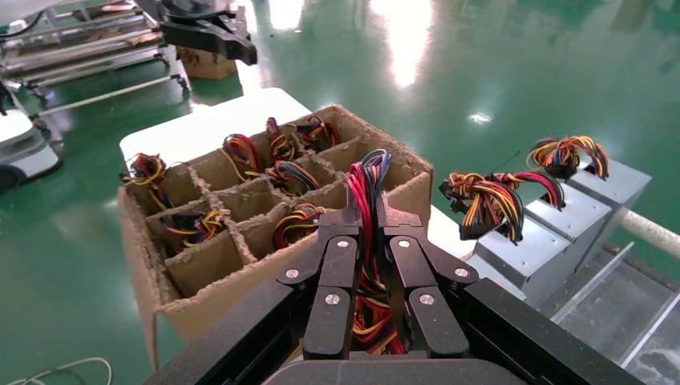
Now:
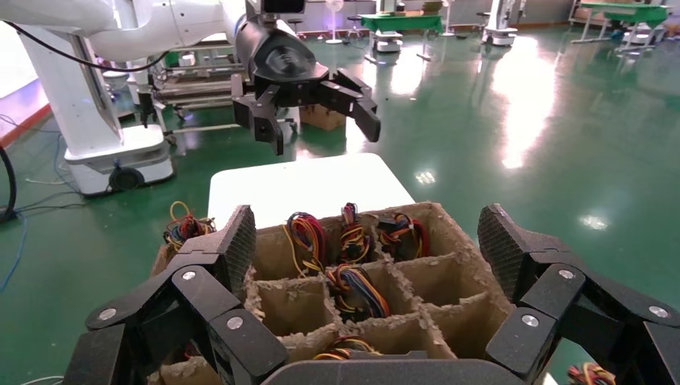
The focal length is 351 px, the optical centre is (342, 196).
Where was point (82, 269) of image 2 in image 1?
out of view
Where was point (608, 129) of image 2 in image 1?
[474, 30]
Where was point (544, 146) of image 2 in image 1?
[426, 55]
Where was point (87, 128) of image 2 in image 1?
out of view
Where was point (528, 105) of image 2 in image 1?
[406, 19]
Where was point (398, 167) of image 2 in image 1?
[301, 98]
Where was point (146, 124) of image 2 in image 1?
[4, 110]
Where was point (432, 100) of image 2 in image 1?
[317, 29]
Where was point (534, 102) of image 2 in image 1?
[410, 15]
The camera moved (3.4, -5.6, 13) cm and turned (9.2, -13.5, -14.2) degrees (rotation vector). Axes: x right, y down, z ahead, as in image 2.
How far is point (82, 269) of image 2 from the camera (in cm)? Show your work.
Same point in image 1: out of view, so can't triangulate
Estimated depth ≈ 198.1 cm
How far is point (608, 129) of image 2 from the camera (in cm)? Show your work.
Same point in image 1: (474, 30)
Lens distortion: small
Without the rotation = (474, 30) rotated by (-9.2, 13.5, 14.2) degrees = (603, 127)
Shift in x = 603 - 608 = -5 px, too small to triangulate
Estimated depth ≈ 338.3 cm
